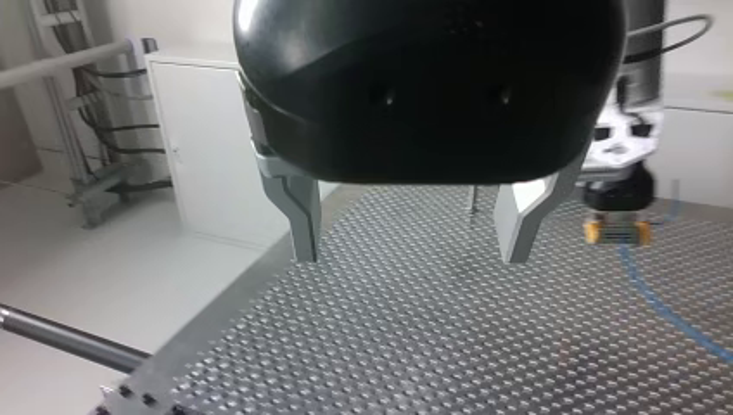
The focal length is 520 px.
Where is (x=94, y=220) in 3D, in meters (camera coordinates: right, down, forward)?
(-1.245, -0.016, 2.361)

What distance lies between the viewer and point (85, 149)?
245.1cm

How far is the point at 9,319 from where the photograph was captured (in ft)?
2.21

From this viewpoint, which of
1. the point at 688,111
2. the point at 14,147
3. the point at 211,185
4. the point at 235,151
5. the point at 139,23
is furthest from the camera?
the point at 14,147

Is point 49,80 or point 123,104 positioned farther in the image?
point 123,104

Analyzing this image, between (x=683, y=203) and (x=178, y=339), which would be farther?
(x=683, y=203)

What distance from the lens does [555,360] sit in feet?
1.89

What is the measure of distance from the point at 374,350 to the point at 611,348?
0.870 feet

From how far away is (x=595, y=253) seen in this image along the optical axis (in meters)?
0.76

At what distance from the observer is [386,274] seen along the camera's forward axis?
0.72 m

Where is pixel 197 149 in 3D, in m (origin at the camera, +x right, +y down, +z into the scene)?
(-0.630, -0.268, 1.899)

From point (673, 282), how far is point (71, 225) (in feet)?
7.97

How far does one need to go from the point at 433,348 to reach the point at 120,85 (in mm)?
2165

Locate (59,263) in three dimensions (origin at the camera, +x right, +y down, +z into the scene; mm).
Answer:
(-1257, 160, 2119)

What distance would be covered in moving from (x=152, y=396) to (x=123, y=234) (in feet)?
6.46

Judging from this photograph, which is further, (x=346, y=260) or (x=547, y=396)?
(x=346, y=260)

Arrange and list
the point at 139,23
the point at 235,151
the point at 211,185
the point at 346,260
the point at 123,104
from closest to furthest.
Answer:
the point at 346,260 → the point at 235,151 → the point at 211,185 → the point at 139,23 → the point at 123,104

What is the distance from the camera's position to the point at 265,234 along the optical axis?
1992 mm

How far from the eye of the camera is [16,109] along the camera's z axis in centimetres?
257.7

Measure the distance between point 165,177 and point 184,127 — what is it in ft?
2.31

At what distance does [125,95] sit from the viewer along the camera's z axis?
2279 millimetres

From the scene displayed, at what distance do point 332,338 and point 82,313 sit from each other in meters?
1.58

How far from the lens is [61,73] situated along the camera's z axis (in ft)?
7.49
